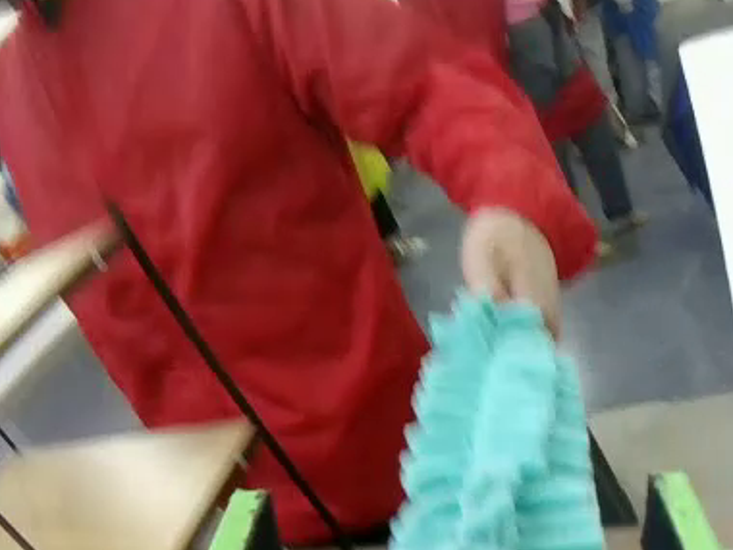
<question>What's the distance from my viewpoint to pixel (145, 143)? Answer in a sentence.</question>
<answer>Pixel (145, 143) has a depth from the camera of 0.64m.</answer>
<question>Give the depth of pixel (585, 300) relative to the camera. Answer in a sentence.</question>
<answer>In this image, the depth of pixel (585, 300) is roughly 2.26m.</answer>
<question>does pixel (577, 147) exceed 1m in distance from the camera
Yes or no?</question>
<answer>Yes</answer>
<question>Do you think pixel (450, 130) or pixel (558, 78) is closer to the camera? Answer in a sentence.</question>
<answer>Between pixel (450, 130) and pixel (558, 78), the one closer to the camera is pixel (450, 130).</answer>
<question>Roughly how far is pixel (145, 143) from pixel (429, 207) in the actual scene? Answer in a sentence.</question>
<answer>Going straight from pixel (145, 143) to pixel (429, 207) covers 3.36m.</answer>
<question>Could you figure out which of pixel (103, 24) and pixel (429, 207) is farther away? Answer in a sentence.</question>
<answer>Comparing pixel (429, 207) and pixel (103, 24), the more distant object is pixel (429, 207).</answer>
<question>Say how far pixel (585, 300) is from pixel (450, 130). Answer in a sentence.</question>
<answer>The actual distance between pixel (585, 300) and pixel (450, 130) is close to 1.84m.</answer>
